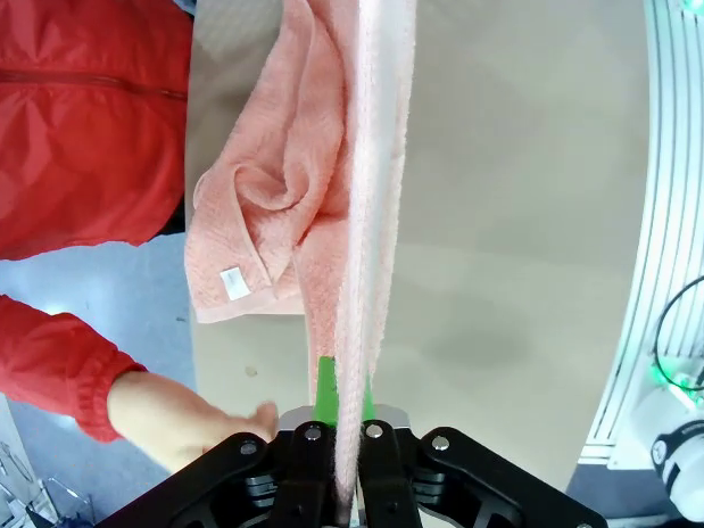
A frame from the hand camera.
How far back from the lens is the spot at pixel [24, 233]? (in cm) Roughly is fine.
Approximately 34 cm.
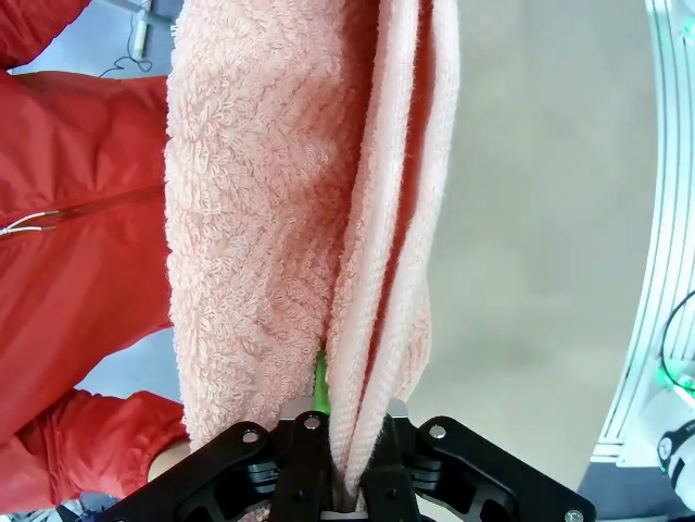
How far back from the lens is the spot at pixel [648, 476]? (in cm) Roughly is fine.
Approximately 135 cm.
